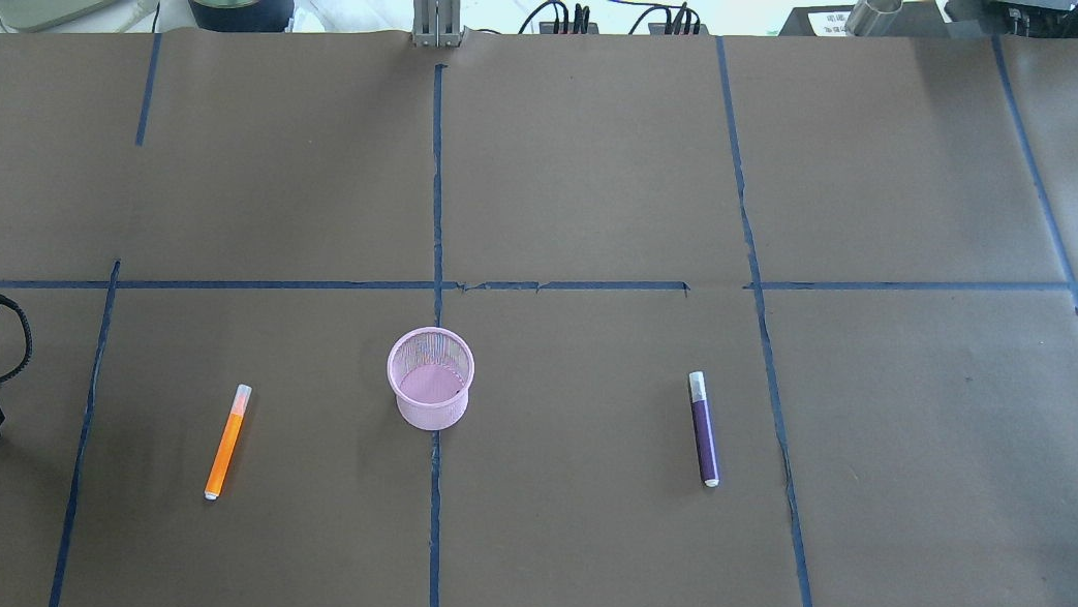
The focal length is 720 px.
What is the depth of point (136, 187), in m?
0.940
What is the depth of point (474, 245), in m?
0.920
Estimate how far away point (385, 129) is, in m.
0.981
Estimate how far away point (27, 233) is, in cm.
92.3
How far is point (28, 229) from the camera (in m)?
0.925
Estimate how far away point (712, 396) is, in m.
0.851
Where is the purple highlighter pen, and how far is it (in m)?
(705, 439), 0.824 m
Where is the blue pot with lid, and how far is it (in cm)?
(225, 16), 109.6 cm
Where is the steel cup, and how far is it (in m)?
(864, 20), 1.080 m
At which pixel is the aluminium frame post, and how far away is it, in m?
(436, 23), 0.989 m
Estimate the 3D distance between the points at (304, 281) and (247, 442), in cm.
21.2
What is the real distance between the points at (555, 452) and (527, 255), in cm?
25.6
